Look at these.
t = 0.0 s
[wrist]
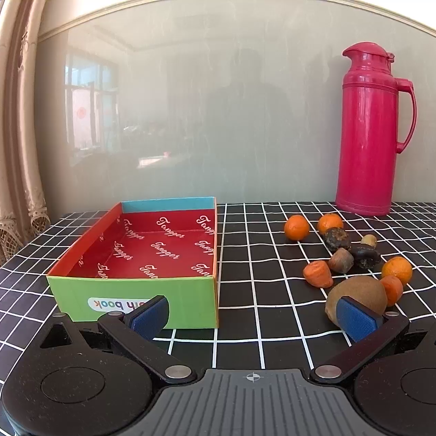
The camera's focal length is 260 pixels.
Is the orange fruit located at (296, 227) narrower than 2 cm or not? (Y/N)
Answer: N.
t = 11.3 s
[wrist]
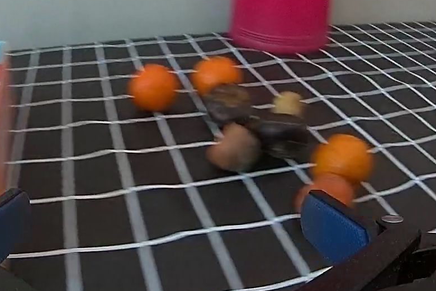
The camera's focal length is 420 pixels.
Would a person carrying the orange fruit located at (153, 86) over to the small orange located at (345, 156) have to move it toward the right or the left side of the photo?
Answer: Right.
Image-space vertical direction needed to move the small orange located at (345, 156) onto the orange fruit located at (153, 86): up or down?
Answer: Up.
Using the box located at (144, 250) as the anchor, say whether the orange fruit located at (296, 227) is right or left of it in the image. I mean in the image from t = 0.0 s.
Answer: Right.
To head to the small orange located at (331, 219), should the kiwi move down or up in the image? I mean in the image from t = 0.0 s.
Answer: Up.
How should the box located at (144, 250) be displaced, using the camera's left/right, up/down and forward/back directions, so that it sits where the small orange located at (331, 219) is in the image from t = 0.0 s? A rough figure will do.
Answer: Right: 28 cm, then up: 5 cm, then forward: 4 cm.
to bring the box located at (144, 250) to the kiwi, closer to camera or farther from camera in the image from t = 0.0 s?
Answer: Closer.
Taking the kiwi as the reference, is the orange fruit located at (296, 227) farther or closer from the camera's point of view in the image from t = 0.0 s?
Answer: Farther.
